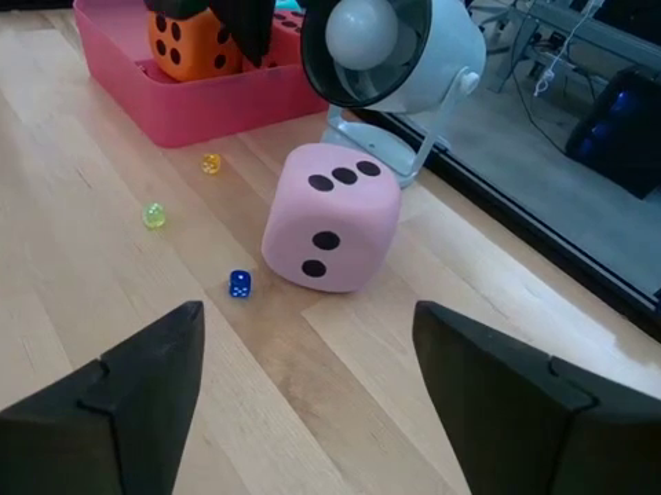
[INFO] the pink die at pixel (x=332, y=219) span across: 3.1 in
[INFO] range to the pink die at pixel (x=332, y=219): 10.8 in
